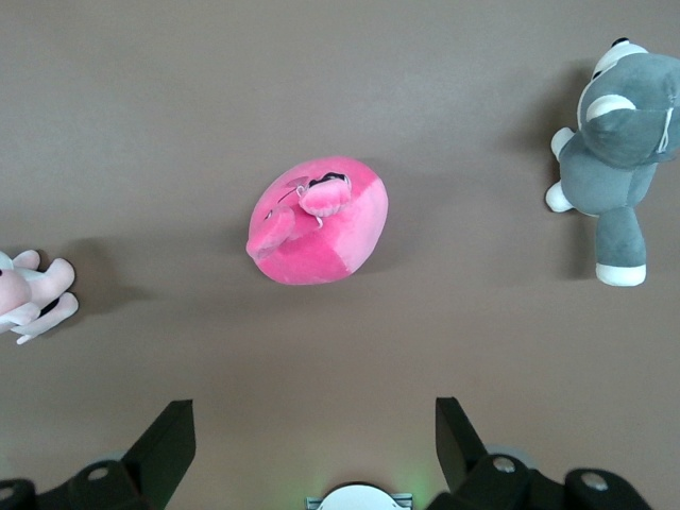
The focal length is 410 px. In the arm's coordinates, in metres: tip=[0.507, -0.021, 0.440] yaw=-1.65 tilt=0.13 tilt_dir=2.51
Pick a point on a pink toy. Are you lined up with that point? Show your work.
Pink toy: pixel (317, 222)
Going straight down, the gripper lands at: (349, 247)
Offset right in the picture ≈ -0.033 m
Offset up in the picture ≈ 0.033 m
Picture right, in the arm's axes = (cos(yaw), sin(yaw)) = (cos(-1.65), sin(-1.65)) = (-0.079, -0.997)
Picture up, in the arm's axes = (-sin(yaw), cos(yaw)) = (0.997, -0.079)
Move = offset right × picture right + offset up × picture up = -0.033 × (-0.079, -0.997) + 0.033 × (0.997, -0.079) = (0.036, 0.030) m
Goal = tip + move = (0.507, -0.021) + (0.036, 0.030) = (0.543, 0.009) m
Distance to move = √(0.036² + 0.030²) = 0.047 m
Lined up (within 0.02 m)? 0.047 ≥ 0.02, so no
